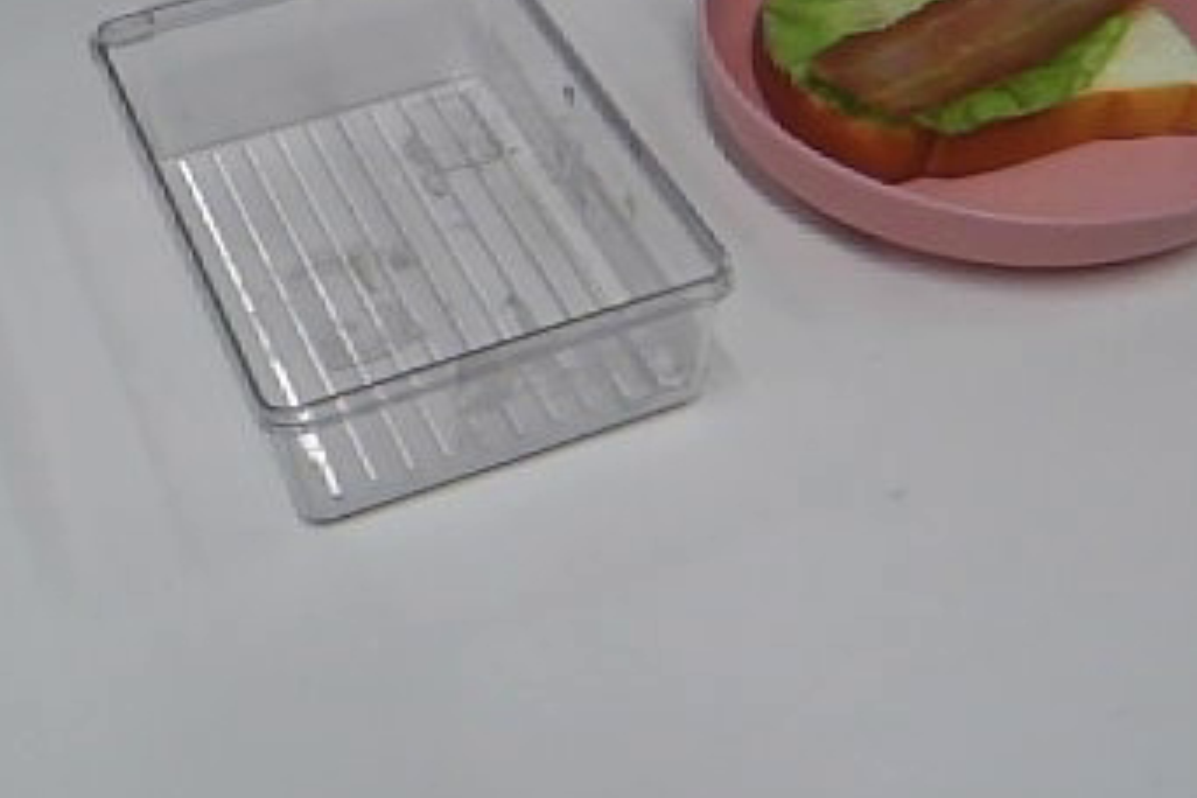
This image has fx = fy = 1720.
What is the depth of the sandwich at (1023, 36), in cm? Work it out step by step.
True size ≈ 13.8 cm
Edge pixels: (754, 63), (1175, 21)
Size in pixels = √((1175 - 754)² + (63 - 21)²) = 423 px
Depth = focal length × true size / size in pixels = 1720 × 13.8 / 423 = 56.1 cm
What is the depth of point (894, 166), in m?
0.55
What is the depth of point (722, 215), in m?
0.55
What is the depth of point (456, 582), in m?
0.46
